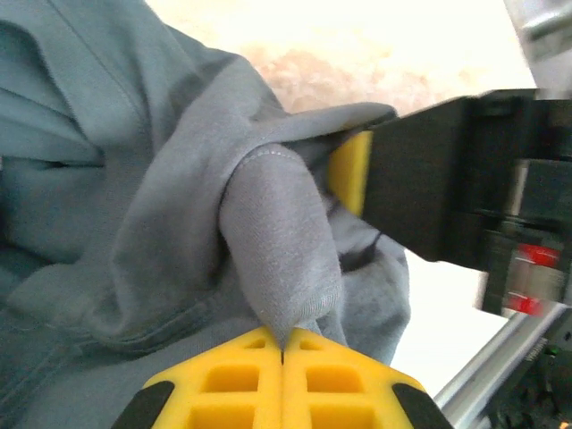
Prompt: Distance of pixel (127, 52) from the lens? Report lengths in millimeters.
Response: 150 millimeters

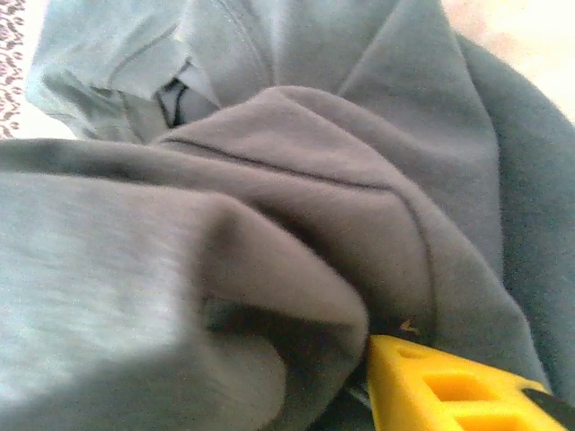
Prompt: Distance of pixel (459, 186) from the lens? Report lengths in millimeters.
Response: 106 millimeters

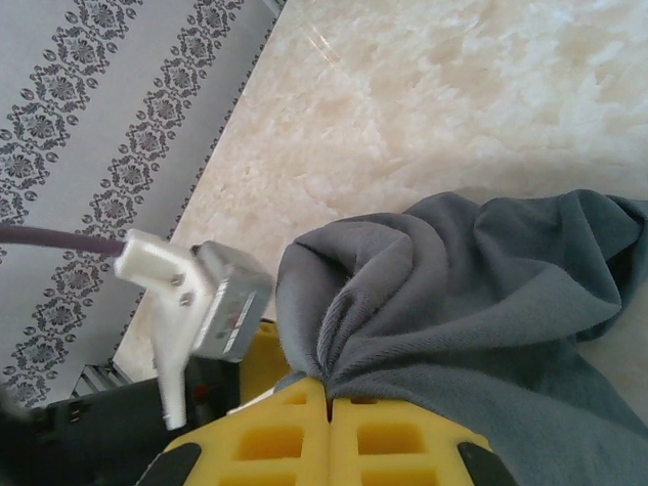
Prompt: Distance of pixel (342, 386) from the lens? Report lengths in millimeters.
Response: 82 millimeters

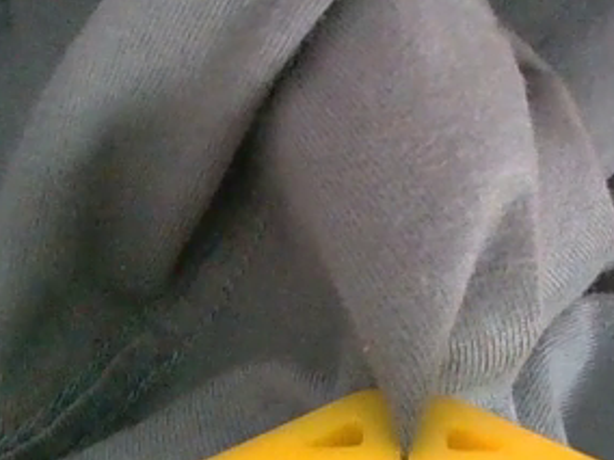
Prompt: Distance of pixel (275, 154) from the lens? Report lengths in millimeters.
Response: 101 millimeters

